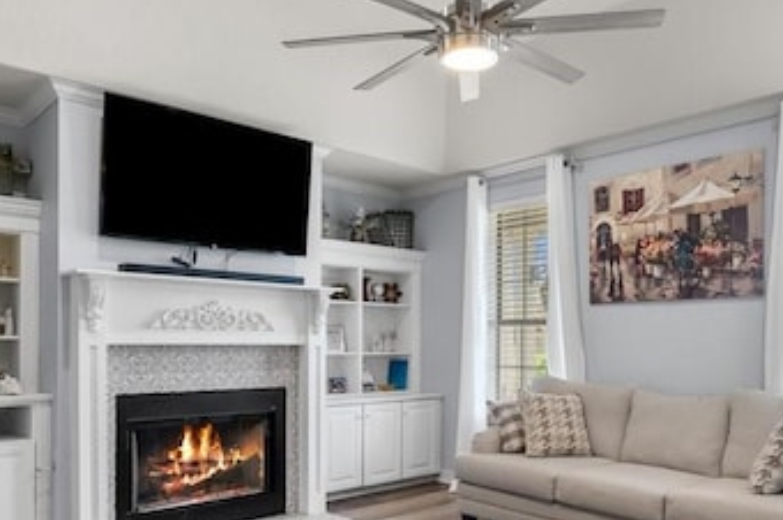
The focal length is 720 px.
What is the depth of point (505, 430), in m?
4.93
